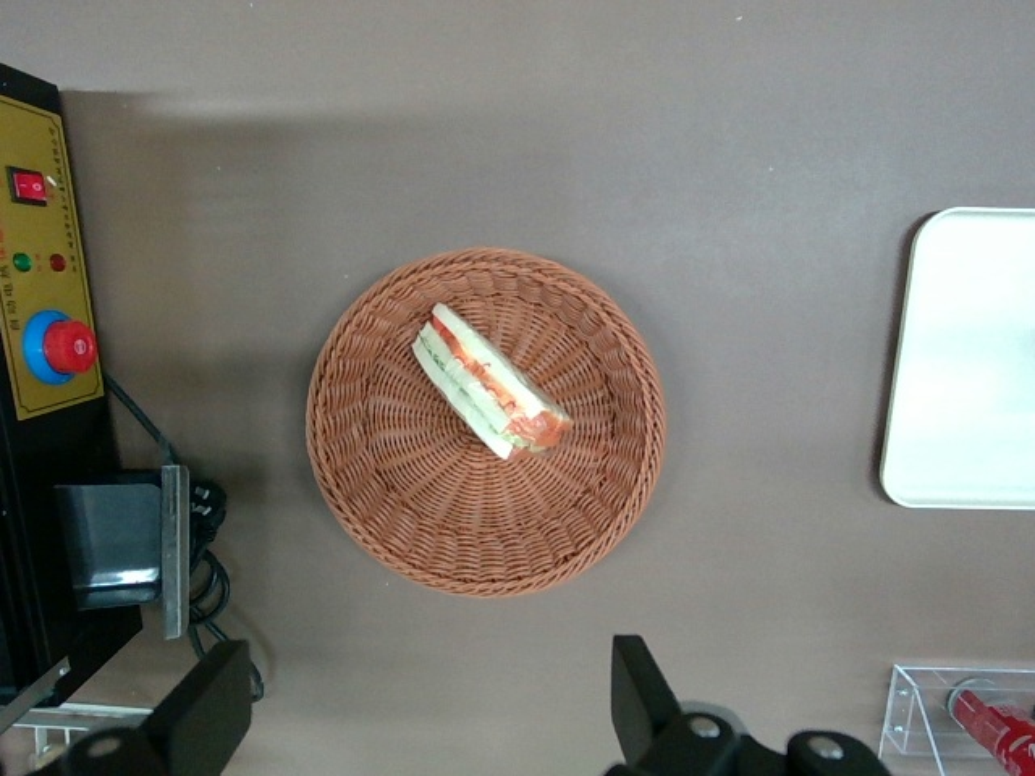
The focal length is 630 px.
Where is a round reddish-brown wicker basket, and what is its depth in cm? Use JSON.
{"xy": [388, 518], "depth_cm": 55.2}
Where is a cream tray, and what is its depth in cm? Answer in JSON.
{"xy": [971, 358], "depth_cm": 55.1}
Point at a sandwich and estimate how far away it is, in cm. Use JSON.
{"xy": [489, 387], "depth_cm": 44.9}
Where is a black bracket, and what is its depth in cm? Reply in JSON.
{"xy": [115, 542], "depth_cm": 52.2}
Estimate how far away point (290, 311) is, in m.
0.55
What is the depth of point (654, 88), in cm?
51.0
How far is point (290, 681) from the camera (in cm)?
62.2
